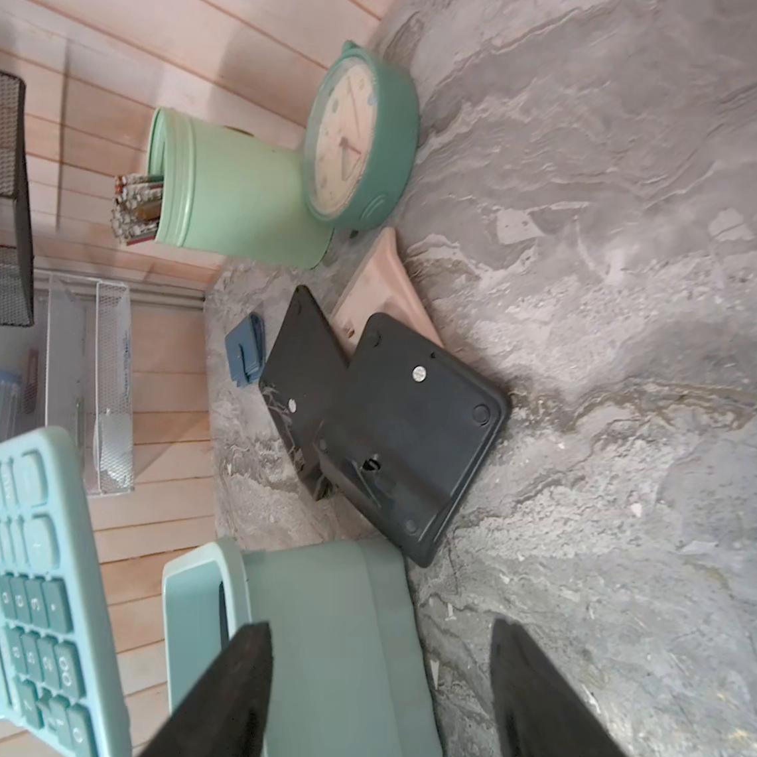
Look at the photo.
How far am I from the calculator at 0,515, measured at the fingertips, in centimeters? Approximately 18.0 centimeters.
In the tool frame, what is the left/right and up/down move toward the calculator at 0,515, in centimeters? Left: 15.8 centimeters, down: 3.6 centimeters.
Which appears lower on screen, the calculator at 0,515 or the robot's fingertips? The robot's fingertips.
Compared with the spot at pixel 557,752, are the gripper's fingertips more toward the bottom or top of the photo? Top.
